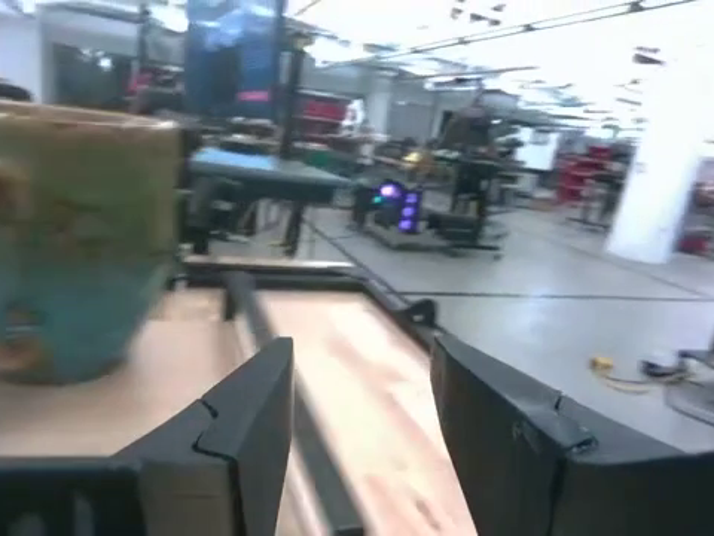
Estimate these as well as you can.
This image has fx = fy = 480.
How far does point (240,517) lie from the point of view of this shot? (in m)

0.060 m

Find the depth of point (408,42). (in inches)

221.0 in

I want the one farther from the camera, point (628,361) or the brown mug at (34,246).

point (628,361)

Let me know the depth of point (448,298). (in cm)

372.5 cm

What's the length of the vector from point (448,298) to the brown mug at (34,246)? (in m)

3.653 m

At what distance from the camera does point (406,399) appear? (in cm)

53.5 cm

